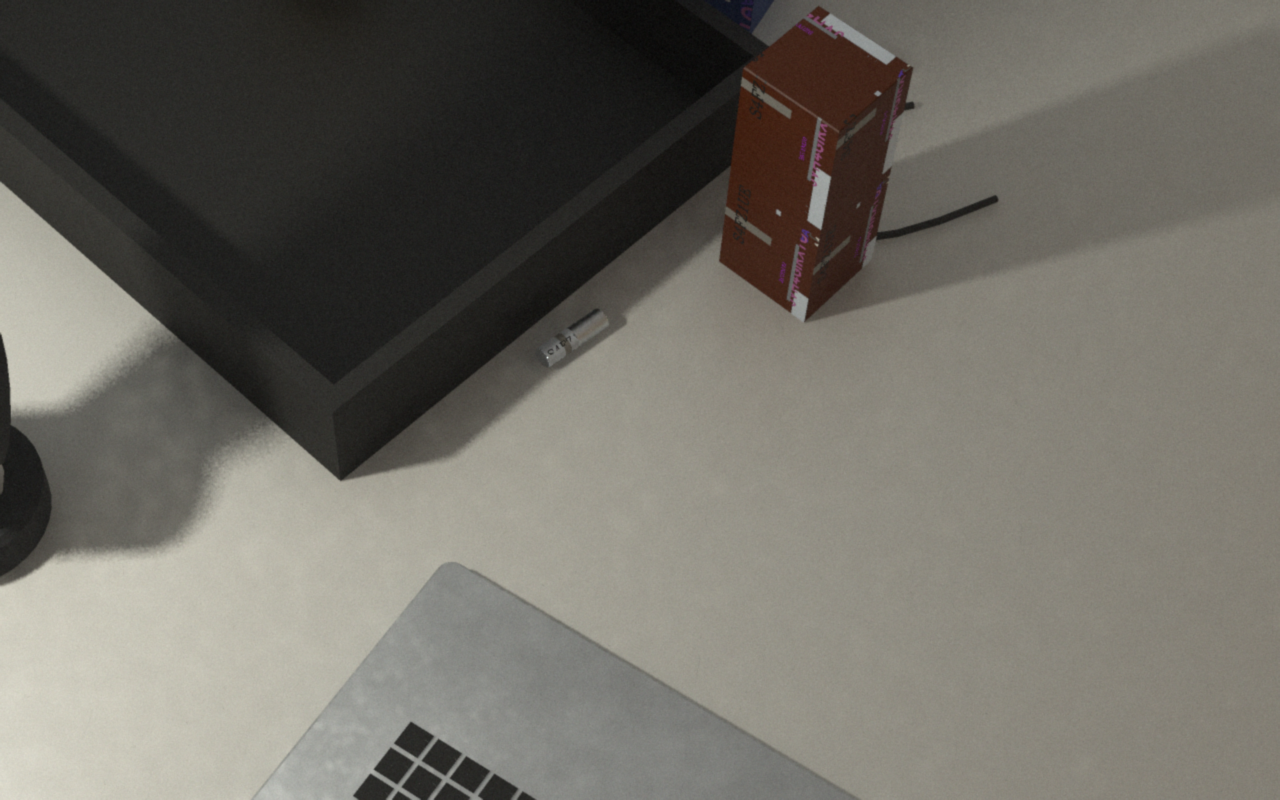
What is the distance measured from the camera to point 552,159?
1.48 metres

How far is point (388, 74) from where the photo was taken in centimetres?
151.8

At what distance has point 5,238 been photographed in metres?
1.43

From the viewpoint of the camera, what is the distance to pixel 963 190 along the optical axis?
4.881ft

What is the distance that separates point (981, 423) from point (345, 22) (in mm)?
532

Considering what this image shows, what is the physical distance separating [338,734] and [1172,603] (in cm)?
50.0

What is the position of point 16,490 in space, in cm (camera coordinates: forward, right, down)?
(128.0, -36.4, 5.3)

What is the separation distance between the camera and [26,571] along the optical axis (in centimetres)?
129.0

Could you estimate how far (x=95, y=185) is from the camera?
135.9cm

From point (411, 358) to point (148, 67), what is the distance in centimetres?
35.3

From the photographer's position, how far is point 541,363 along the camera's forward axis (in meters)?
1.39

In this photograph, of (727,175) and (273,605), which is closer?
(273,605)

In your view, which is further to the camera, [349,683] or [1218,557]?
[1218,557]

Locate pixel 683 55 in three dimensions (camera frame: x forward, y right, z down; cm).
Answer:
(150.4, 3.0, -23.6)

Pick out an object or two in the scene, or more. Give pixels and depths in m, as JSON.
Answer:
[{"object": "battery", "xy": [572, 337], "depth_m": 1.387}]

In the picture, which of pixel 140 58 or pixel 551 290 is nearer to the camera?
pixel 551 290

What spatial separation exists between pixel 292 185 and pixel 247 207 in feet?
0.11

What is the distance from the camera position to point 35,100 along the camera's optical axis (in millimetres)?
1490
